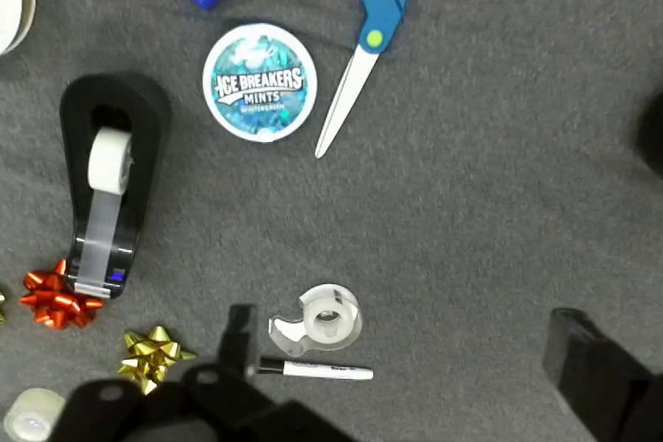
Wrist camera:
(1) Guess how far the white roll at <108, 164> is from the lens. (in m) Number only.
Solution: 0.351
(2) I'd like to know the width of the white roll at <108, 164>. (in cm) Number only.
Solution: 2.5
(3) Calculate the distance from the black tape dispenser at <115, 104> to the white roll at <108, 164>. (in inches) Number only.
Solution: 1.5
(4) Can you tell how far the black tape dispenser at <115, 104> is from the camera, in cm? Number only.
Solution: 33.8
